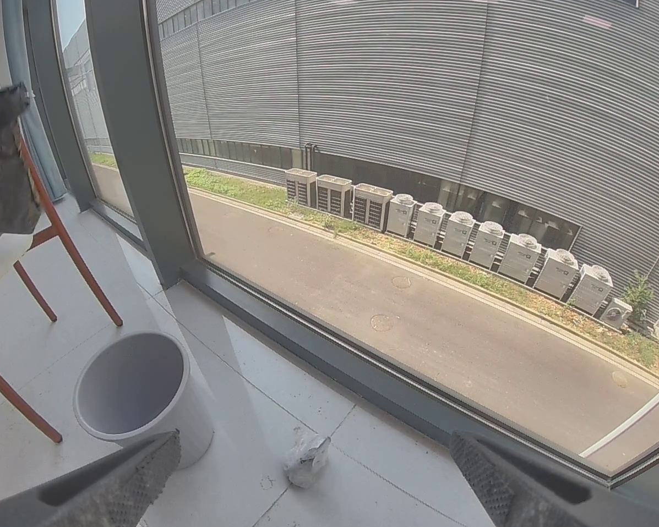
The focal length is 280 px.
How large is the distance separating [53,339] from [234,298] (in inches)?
27.94

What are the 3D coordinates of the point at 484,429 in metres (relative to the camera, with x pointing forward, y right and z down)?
(0.538, 0.358, 0.366)

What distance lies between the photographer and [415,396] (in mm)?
592

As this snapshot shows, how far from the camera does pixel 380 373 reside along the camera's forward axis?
644 mm

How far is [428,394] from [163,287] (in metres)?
0.951

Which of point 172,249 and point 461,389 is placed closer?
point 461,389

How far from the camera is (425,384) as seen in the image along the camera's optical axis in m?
0.620

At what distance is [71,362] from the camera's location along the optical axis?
0.661 metres

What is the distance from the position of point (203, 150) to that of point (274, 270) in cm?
40.9

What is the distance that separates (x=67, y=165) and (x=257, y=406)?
2140mm

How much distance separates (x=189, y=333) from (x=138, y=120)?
25.72 inches

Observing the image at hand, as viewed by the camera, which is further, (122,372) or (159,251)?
(159,251)

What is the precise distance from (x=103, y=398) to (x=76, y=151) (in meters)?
2.012

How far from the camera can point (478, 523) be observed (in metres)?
0.389

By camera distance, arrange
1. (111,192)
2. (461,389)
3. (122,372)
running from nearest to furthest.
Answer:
(122,372), (461,389), (111,192)

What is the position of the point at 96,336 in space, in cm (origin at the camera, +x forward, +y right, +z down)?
(76.0, -77.6, 22.4)

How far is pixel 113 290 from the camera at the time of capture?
956 millimetres

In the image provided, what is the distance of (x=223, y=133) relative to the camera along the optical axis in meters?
0.693

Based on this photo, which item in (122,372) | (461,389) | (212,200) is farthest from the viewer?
(212,200)

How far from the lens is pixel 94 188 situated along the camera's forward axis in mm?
1692

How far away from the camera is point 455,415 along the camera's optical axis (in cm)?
55.0

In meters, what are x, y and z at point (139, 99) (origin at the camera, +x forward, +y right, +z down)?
(0.668, -0.529, -0.483)

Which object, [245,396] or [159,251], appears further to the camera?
[159,251]
